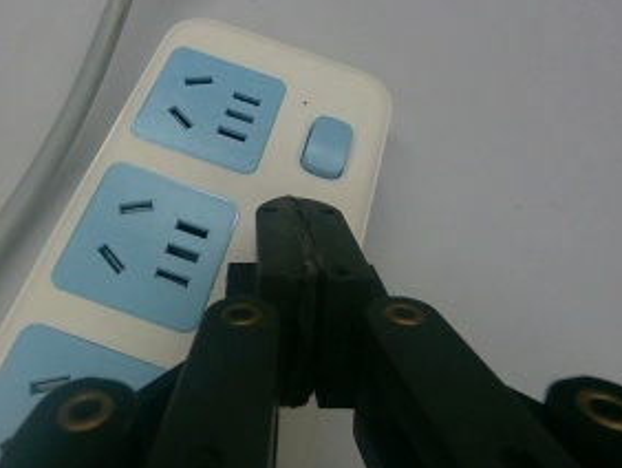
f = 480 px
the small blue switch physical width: 0.4 in.
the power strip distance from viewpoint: 5.1 in.
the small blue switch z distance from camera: 5.0 in.
